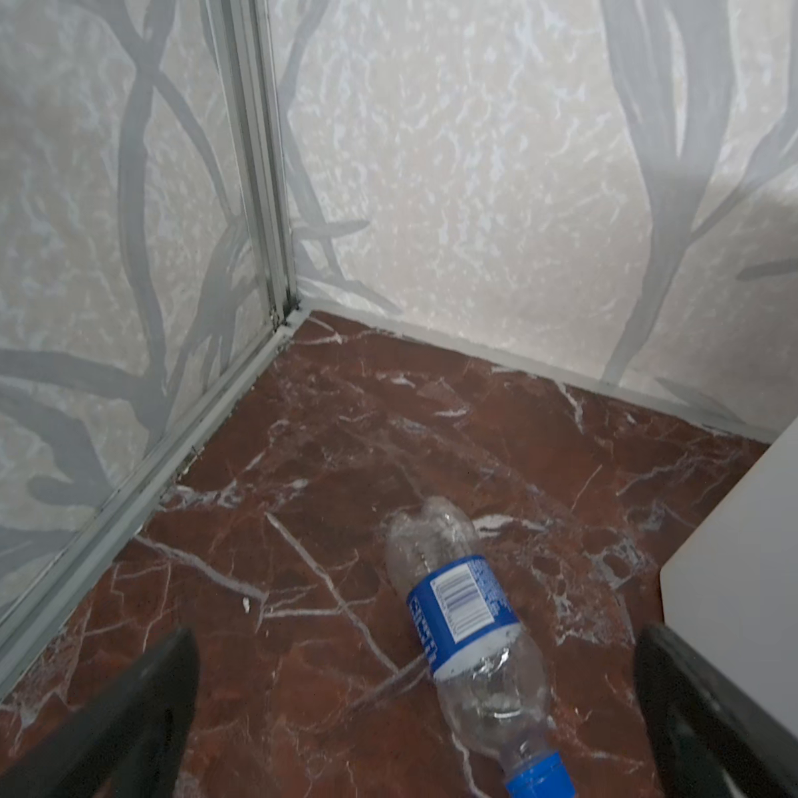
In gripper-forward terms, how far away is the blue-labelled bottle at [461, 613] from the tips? 11.0 centimetres
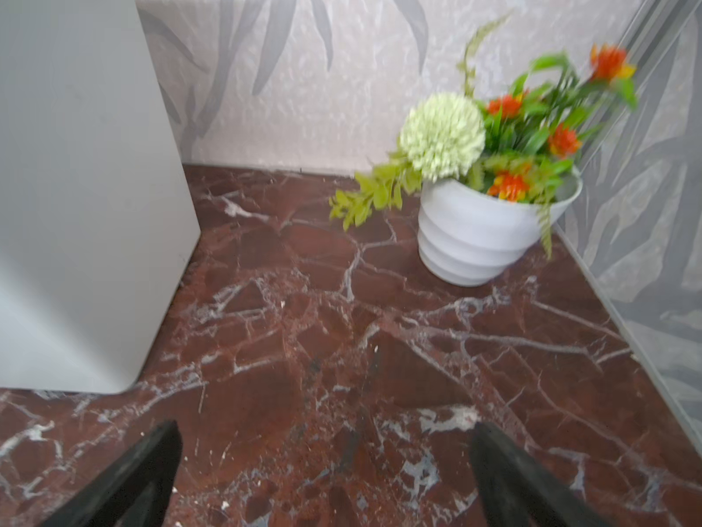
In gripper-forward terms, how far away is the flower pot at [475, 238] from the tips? 18.5 centimetres
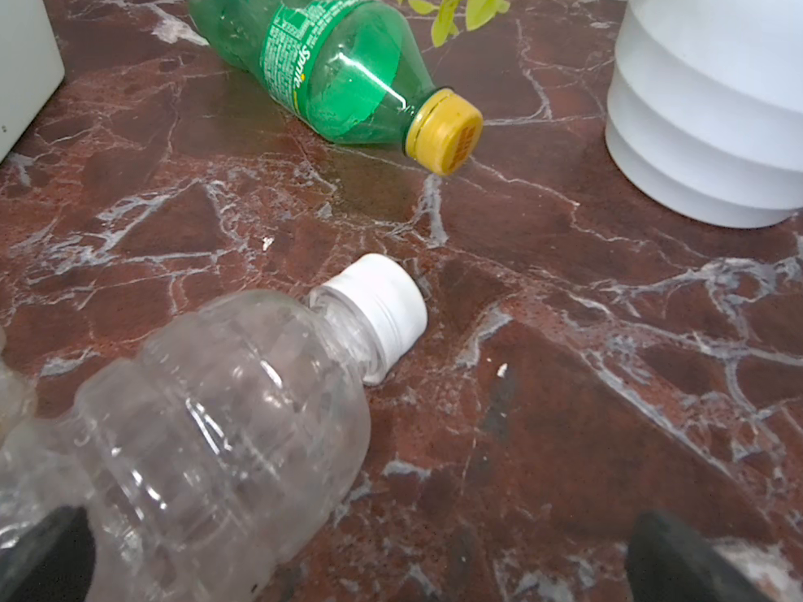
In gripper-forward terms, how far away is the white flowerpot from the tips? 11.7 centimetres
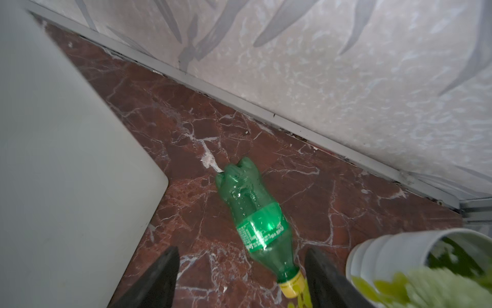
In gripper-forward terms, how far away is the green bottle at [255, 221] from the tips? 8.5 centimetres
